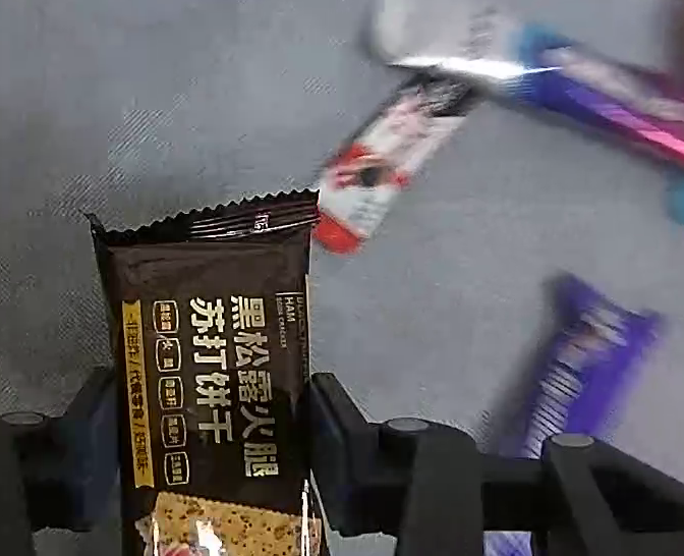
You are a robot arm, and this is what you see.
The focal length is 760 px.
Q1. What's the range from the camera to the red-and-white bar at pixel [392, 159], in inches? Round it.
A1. approx. 9 in

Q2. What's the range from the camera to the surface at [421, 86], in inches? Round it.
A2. approx. 9 in

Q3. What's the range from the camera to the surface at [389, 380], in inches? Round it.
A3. approx. 8 in

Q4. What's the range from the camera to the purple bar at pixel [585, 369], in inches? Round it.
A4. approx. 9 in

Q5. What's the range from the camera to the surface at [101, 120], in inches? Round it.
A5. approx. 8 in

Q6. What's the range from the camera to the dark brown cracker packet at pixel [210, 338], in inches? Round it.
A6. approx. 6 in

